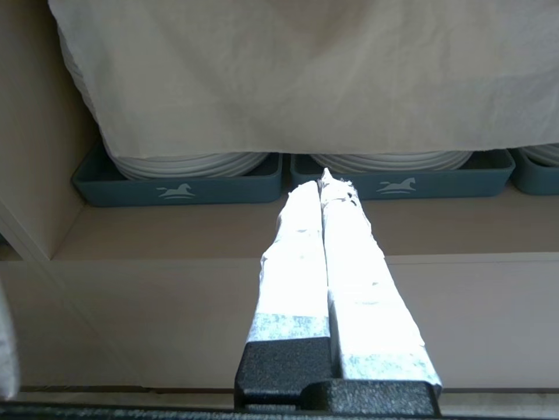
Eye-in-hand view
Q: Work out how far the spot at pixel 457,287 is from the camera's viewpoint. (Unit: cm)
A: 40.2 cm
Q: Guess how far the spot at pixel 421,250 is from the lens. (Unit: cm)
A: 37.9 cm
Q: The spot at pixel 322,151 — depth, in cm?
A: 39.9 cm
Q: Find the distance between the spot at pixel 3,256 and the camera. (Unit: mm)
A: 423 mm
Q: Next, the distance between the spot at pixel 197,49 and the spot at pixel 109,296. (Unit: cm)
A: 30.0 cm
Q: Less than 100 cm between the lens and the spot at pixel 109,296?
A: Yes
